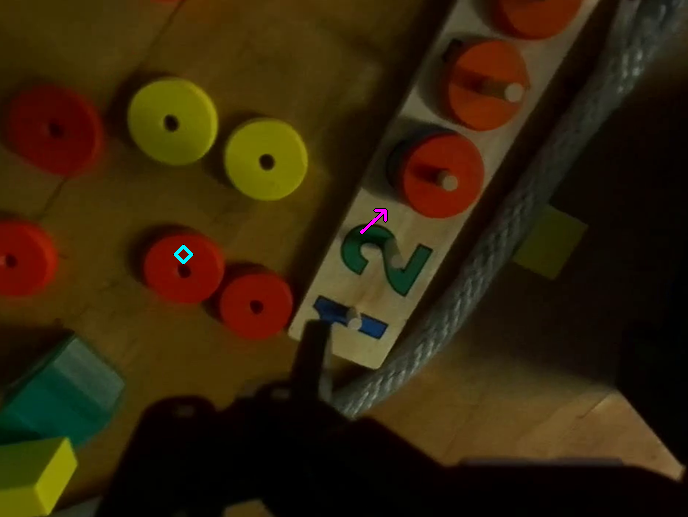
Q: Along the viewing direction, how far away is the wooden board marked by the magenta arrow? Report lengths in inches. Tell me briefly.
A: I'd estimate 10.0in.
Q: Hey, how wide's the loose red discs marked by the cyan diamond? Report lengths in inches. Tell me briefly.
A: I'd estimate 1.4in.
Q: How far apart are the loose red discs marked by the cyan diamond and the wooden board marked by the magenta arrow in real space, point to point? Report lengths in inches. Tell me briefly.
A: 3.8in or so.
